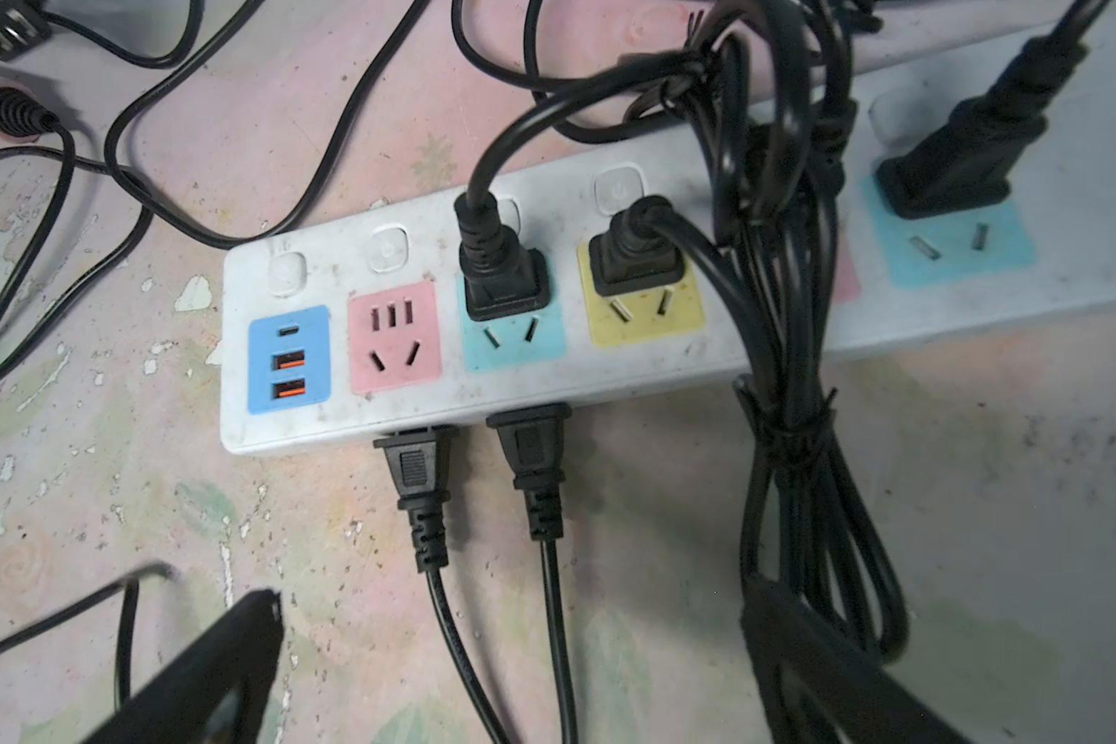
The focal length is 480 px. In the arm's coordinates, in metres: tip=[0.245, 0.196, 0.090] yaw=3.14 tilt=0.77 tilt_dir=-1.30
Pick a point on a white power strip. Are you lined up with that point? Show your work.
White power strip: pixel (358, 353)
Spot straight below the gripper: (551, 554)
Offset right in the image ~ -0.064 m
Offset up in the image ~ 0.061 m
Image right, in the arm's axes = (cos(yaw), sin(yaw)) = (cos(3.14), sin(3.14)) = (-1.000, 0.002)
Image up, in the arm's axes = (-sin(yaw), cos(yaw)) = (-0.002, -1.000)
Move = offset right * image right + offset up * image up = -0.064 * (-1.000, 0.002) + 0.061 * (-0.002, -1.000) = (0.064, -0.061) m
Goal = tip + move = (0.245, 0.196) + (0.064, -0.061) = (0.309, 0.135) m
Length of the move = sqrt(0.064**2 + (-0.061)**2) = 0.088 m
Lined up (within 0.02 m)? 0.088 >= 0.02, so no
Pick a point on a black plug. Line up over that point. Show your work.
Black plug: pixel (505, 272)
Spot straight below the gripper: (551, 554)
Offset right in the image ~ -0.005 m
Offset up in the image ~ 0.075 m
Image right, in the arm's axes = (cos(yaw), sin(yaw)) = (cos(3.14), sin(3.14)) = (-1.000, 0.002)
Image up, in the arm's axes = (-sin(yaw), cos(yaw)) = (-0.002, -1.000)
Move = offset right * image right + offset up * image up = -0.005 * (-1.000, 0.002) + 0.075 * (-0.002, -1.000) = (0.005, -0.075) m
Goal = tip + move = (0.245, 0.196) + (0.005, -0.075) = (0.250, 0.121) m
Length of the move = sqrt(0.005**2 + (-0.075)**2) = 0.075 m
Already lined up (within 0.02 m)? 0.075 >= 0.02, so no
